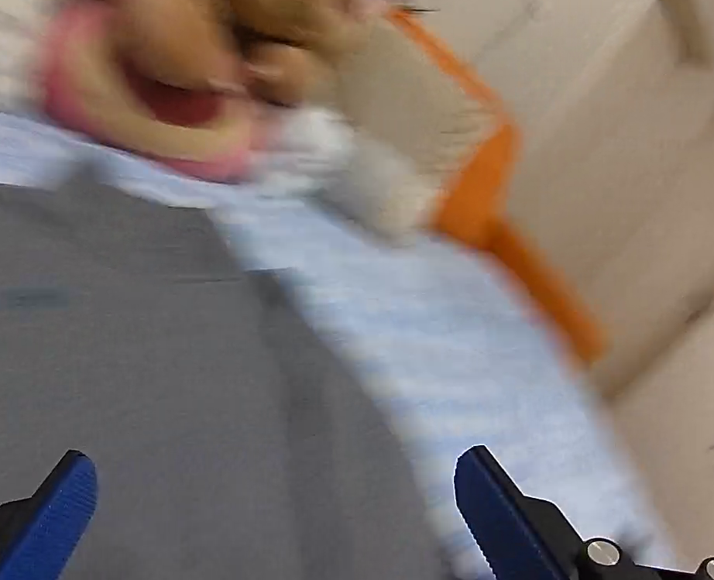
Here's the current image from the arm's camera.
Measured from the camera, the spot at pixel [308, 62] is 62 centimetres away.
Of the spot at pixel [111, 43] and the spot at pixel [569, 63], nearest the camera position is the spot at pixel [111, 43].
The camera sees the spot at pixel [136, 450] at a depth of 23 centimetres.
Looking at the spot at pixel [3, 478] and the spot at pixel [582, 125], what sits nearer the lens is the spot at pixel [3, 478].
